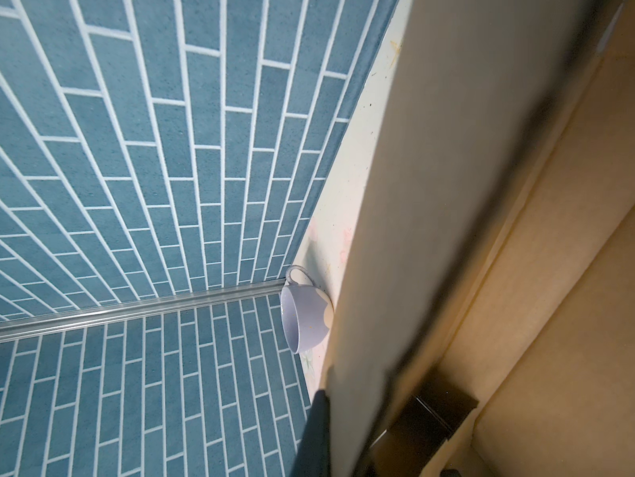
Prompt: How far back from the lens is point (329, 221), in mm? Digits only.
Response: 495

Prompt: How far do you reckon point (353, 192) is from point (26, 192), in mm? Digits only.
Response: 463

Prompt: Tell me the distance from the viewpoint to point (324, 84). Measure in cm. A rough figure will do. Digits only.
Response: 38

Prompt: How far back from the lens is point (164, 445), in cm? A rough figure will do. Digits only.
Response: 62

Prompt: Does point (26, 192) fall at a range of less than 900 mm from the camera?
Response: Yes

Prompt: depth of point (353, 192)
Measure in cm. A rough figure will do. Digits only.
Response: 41

